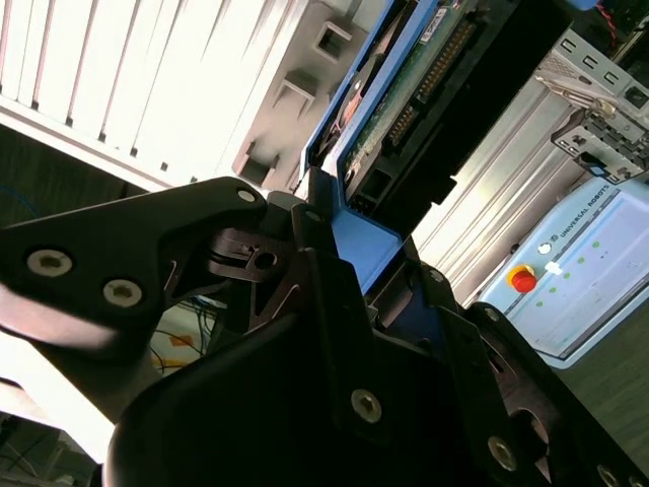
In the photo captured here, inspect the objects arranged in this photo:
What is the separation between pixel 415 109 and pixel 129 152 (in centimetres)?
47.4

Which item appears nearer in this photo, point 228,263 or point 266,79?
point 228,263

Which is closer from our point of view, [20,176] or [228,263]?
[228,263]

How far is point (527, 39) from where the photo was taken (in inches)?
4.03

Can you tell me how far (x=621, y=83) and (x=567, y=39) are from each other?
2.23 inches

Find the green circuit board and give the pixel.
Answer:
[421,85]

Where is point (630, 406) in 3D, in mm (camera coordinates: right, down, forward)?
(1558, 838, 2016)

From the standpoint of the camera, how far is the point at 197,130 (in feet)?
1.59

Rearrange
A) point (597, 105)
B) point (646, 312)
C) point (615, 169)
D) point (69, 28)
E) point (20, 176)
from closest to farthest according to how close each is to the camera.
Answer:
point (597, 105), point (615, 169), point (69, 28), point (20, 176), point (646, 312)

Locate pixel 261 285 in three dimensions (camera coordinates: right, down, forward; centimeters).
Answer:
(-1.8, 1.3, 11.6)

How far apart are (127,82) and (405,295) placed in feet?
1.51

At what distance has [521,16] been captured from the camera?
10.1cm

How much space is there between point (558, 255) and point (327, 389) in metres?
0.55

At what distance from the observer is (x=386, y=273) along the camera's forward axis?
0.14 m

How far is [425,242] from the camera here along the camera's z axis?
566 millimetres

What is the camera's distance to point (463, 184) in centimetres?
52.0

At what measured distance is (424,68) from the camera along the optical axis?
0.381 feet

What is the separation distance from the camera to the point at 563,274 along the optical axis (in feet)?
1.80
